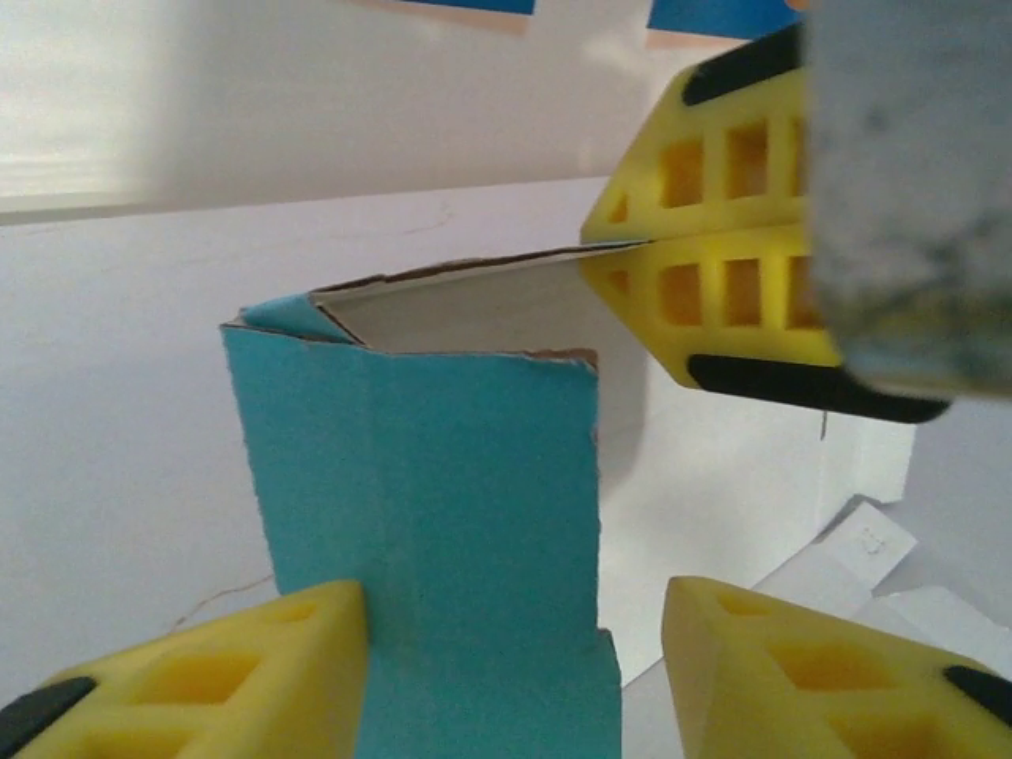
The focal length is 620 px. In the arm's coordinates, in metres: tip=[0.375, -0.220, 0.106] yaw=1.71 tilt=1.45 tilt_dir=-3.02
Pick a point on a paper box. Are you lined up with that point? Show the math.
Paper box: pixel (427, 522)
Where the gripper would land, going straight down: (517, 610)
Gap right in the picture ≈ -0.016 m
Gap up in the picture ≈ -0.003 m
Picture right, in the arm's axes = (cos(yaw), sin(yaw)) = (cos(1.71), sin(1.71)) = (-0.139, 0.990)
Picture up, in the arm's axes = (-sin(yaw), cos(yaw)) = (-0.990, -0.139)
Move = gap right * picture right + gap up * picture up = -0.016 * (-0.139, 0.990) + (-0.003) * (-0.990, -0.139) = (0.005, -0.015) m
New position = tip + move = (0.375, -0.220) + (0.005, -0.015) = (0.380, -0.235) m
Length of the move = sqrt(0.005^2 + (-0.015)^2) = 0.016 m
Lined up (within 0.02 m)? 0.016 < 0.02, so yes
